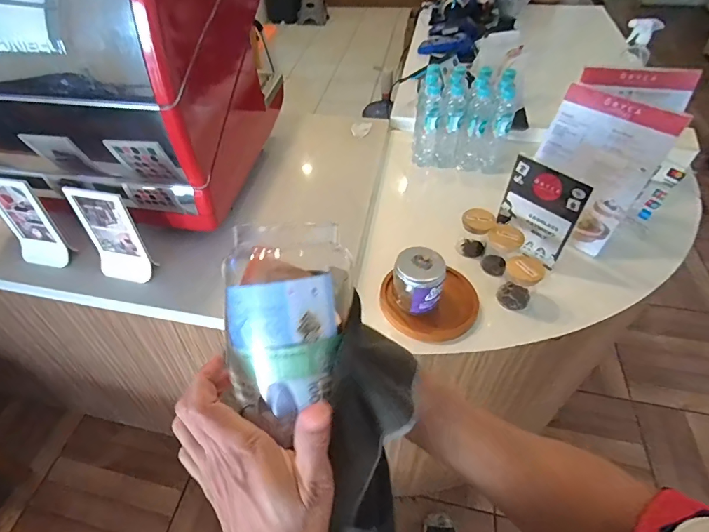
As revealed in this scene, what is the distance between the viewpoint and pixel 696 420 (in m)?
1.63

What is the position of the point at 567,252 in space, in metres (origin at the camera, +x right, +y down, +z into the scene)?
(0.449, -0.029, 0.939)

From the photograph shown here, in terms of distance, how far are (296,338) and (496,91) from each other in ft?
3.19

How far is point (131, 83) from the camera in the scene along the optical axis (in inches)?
23.91

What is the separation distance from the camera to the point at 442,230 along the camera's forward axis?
1028 mm

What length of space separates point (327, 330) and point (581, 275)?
0.78 m

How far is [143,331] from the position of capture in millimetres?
918

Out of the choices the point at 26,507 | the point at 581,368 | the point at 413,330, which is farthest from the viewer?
the point at 581,368

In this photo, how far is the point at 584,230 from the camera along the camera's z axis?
0.94 metres

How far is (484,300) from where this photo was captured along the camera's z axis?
2.838ft

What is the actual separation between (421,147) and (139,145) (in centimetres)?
70.6

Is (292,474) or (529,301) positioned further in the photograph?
(529,301)

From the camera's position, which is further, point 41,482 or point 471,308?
point 41,482

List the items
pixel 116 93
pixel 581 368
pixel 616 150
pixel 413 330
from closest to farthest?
pixel 116 93
pixel 413 330
pixel 616 150
pixel 581 368

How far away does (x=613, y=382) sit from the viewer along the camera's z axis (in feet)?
5.51

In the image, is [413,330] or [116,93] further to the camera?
[413,330]

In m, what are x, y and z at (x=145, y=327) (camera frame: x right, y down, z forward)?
(-0.478, 0.141, 0.900)

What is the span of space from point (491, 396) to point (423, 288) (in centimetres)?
33.1

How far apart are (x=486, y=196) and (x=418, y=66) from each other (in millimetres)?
654

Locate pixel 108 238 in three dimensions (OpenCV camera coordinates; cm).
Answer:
(-48.4, -5.4, 76.6)

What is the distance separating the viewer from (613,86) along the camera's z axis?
0.94 m

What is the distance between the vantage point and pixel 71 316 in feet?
3.14

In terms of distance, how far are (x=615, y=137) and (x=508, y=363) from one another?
1.575 feet
